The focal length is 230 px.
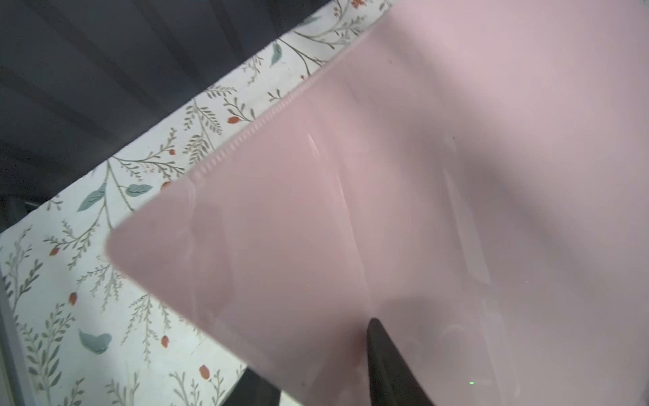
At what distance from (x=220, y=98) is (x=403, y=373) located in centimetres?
23.6

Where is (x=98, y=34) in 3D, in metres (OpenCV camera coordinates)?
(-0.184, -0.128, 0.184)

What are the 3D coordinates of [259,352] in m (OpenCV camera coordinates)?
(-0.034, 0.073, 0.119)

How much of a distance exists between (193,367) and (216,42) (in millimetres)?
280

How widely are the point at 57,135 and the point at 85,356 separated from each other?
0.19 m

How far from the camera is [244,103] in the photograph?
0.691 ft

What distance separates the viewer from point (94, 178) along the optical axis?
202mm

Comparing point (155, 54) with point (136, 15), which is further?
point (155, 54)

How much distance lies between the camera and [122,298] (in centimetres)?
17.4

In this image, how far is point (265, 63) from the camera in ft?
0.72

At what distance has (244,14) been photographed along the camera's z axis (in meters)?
0.24

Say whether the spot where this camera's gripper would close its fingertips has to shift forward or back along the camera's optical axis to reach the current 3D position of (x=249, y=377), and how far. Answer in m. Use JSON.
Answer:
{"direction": "back", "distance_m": 0.028}

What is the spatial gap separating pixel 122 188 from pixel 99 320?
9.8cm

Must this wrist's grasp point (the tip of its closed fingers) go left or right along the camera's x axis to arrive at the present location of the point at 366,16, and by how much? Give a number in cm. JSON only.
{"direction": "right", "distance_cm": 4.2}

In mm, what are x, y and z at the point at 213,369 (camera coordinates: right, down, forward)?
(-77, 107, 157)

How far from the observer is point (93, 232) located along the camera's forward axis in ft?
0.62

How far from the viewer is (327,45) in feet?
0.72

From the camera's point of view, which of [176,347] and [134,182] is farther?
[134,182]

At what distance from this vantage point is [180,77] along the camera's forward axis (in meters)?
0.24

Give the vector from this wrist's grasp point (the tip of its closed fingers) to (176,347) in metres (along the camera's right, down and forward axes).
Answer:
(-0.105, 0.045, 0.068)

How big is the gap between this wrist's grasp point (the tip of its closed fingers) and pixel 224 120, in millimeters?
189

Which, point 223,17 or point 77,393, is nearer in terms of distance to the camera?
point 77,393

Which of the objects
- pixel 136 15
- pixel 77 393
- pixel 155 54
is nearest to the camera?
pixel 77 393

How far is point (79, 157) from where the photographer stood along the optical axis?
234 mm

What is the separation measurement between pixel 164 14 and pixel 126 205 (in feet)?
0.53

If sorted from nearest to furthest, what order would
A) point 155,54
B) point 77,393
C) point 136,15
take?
1. point 77,393
2. point 136,15
3. point 155,54

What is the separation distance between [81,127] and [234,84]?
15.5 centimetres
